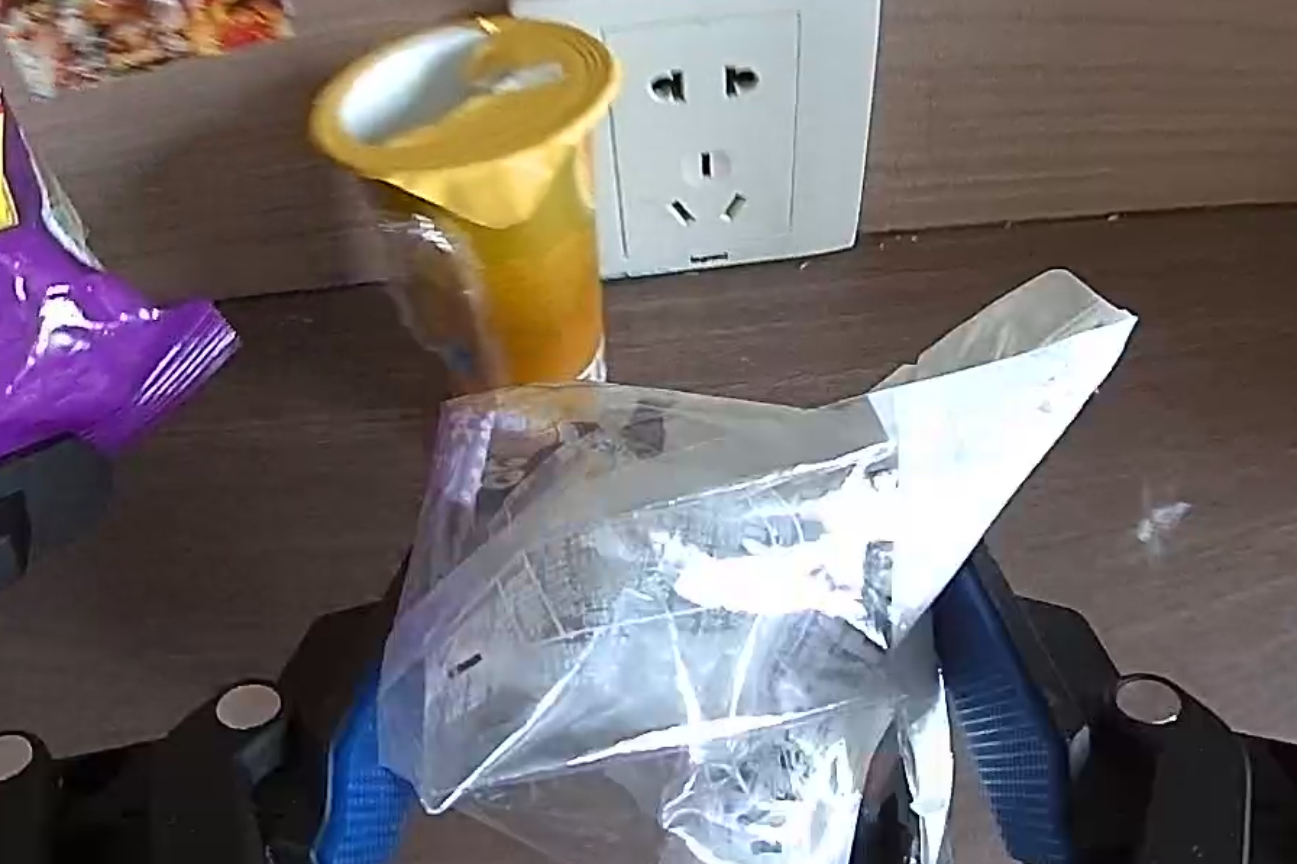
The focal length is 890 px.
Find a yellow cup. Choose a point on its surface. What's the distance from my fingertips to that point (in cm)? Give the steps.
Where the fingertips would meet: at (705, 558), depth ~ 12.9 cm
Yellow cup: at (463, 130), depth ~ 14.6 cm
Ahead = object depth - fingertip depth = 14.6 - 12.9 = 1.7 cm
Right of the fingertips ~ -4.1 cm
Down from the fingertips ~ -6.7 cm
Distance = sqrt(ahead**2 + right**2 + down**2) = sqrt(1.7**2 + (-4.1)**2 + (-6.7)**2) = 8.0 cm
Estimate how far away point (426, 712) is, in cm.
8.4
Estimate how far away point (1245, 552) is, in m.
0.173
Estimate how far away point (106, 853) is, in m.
0.058
